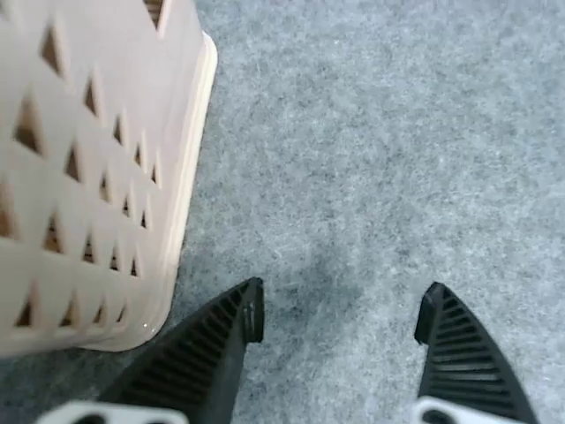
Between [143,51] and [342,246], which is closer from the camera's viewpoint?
[143,51]

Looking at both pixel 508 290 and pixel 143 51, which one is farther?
pixel 508 290

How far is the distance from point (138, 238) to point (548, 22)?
206 millimetres

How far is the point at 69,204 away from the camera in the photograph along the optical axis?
0.278ft

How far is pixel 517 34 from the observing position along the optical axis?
7.27 inches

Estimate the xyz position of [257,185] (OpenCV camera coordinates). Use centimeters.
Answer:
(-1.4, -1.1, 16.2)

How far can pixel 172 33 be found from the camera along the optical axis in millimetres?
131

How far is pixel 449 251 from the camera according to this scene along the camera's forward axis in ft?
0.52

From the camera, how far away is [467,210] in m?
0.16

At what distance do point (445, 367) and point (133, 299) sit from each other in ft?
0.30

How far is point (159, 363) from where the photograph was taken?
0.286 feet

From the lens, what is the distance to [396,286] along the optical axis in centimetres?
15.4

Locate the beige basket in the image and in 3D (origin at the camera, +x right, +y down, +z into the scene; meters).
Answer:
(97, 177), at (-0.046, -0.009, 0.095)

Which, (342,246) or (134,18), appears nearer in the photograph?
(134,18)

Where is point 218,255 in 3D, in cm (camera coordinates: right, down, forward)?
(-2.9, 1.7, 15.5)

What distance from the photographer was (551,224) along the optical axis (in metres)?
0.16

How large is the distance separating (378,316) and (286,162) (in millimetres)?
71

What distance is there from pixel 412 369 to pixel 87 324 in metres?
0.11
